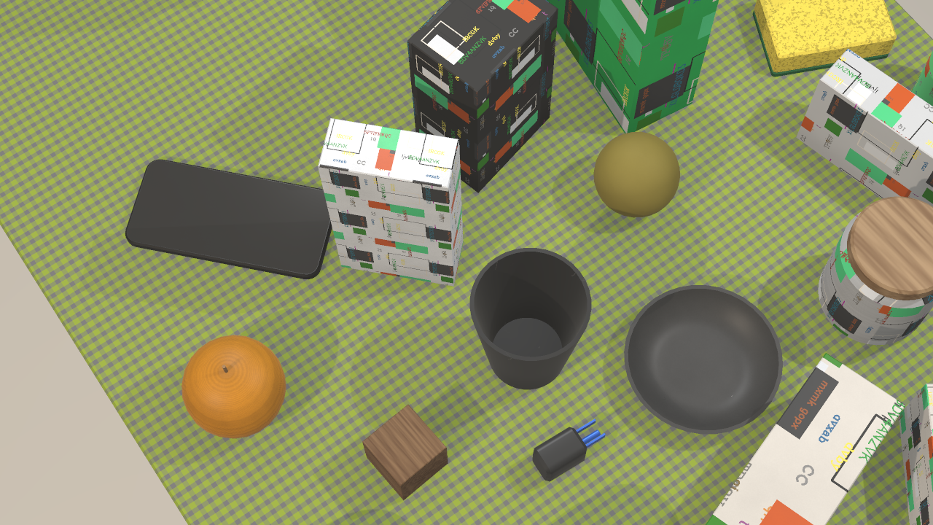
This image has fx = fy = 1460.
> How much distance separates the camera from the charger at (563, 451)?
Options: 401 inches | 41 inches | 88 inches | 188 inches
41 inches
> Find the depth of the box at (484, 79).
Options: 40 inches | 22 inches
40 inches
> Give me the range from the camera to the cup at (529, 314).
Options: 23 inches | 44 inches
44 inches
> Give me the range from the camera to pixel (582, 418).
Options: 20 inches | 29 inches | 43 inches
43 inches
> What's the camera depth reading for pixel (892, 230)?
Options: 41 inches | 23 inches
41 inches
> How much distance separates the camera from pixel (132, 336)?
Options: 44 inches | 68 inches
44 inches
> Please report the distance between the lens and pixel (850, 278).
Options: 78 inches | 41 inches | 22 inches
41 inches
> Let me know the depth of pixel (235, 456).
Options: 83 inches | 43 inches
43 inches
